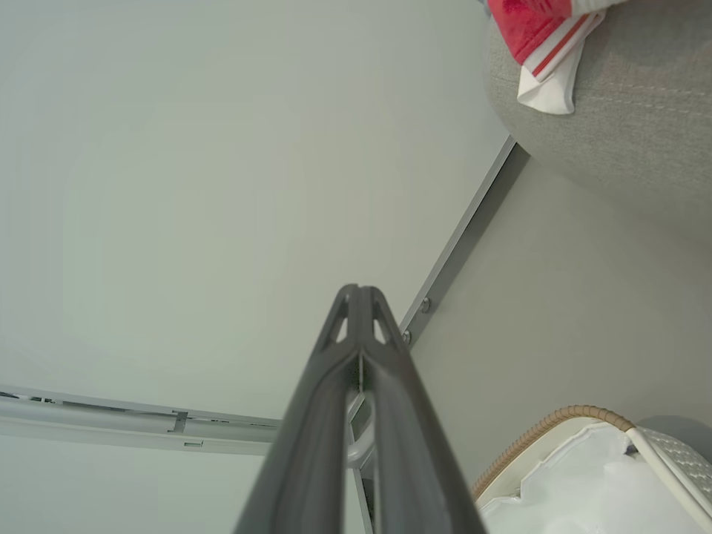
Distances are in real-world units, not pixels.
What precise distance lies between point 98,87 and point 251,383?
2.072 ft

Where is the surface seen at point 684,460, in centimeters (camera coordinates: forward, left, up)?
(29.2, -27.1, -16.0)

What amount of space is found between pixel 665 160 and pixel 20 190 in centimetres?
75.7

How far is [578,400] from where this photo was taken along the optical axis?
498mm

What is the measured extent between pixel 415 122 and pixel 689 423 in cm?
52.8

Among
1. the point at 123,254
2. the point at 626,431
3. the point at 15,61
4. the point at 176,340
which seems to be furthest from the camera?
the point at 176,340

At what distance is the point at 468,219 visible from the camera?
71.9 centimetres

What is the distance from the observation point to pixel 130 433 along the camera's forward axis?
2.269 feet

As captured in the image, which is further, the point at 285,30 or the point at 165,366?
the point at 165,366

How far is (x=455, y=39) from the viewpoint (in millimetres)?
550

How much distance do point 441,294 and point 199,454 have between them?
615 mm

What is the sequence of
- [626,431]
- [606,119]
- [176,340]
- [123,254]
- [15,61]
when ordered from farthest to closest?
[176,340], [123,254], [15,61], [626,431], [606,119]

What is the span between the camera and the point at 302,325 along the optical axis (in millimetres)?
769

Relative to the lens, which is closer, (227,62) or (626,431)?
(626,431)

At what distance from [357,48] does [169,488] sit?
0.81 metres

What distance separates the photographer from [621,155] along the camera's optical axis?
8.60 inches

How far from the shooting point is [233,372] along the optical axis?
0.80 meters

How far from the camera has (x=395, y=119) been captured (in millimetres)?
594

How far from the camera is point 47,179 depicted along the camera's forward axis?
0.53 meters

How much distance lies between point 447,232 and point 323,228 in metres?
0.25

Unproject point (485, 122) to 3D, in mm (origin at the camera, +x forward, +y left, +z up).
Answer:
(623, -222, 248)

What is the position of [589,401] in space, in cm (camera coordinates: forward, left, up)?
(48.3, -31.1, -17.9)

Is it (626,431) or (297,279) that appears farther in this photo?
(297,279)
